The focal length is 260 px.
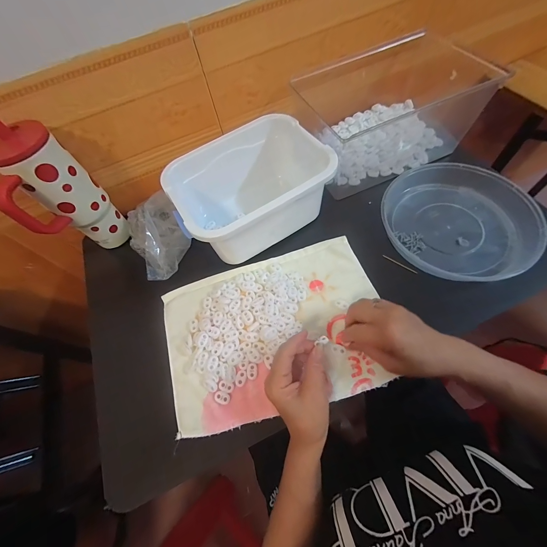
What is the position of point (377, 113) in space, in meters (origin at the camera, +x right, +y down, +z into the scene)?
(0.228, -0.352, 0.566)

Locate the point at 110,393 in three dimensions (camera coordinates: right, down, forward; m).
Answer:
(-0.256, 0.189, 0.402)

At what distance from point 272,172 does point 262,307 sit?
29.1 cm

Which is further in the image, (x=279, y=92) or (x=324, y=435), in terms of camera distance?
(x=279, y=92)

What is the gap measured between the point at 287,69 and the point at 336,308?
17.03 inches

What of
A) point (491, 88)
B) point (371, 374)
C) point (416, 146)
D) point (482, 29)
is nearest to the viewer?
point (371, 374)

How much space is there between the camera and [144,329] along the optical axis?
512 mm

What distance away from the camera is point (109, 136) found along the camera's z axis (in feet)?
1.432

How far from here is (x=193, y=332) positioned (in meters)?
0.405

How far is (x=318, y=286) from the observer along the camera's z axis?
0.420 m

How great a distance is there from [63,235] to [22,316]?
0.246 metres

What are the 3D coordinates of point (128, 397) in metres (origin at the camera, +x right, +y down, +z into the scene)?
(-0.245, 0.209, 0.434)

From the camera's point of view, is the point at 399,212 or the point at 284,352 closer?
the point at 284,352

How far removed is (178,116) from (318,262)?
1.170ft

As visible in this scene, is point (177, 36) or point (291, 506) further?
point (177, 36)

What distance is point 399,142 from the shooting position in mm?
531

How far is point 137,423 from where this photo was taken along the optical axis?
0.426 meters

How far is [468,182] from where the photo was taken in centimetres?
48.4

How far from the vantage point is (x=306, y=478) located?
296 mm

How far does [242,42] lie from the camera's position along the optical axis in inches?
16.13

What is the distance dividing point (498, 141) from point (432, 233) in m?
0.772

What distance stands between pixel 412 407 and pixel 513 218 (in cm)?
37.2

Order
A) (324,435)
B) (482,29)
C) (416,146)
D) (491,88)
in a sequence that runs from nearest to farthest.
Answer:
(324,435) → (491,88) → (416,146) → (482,29)
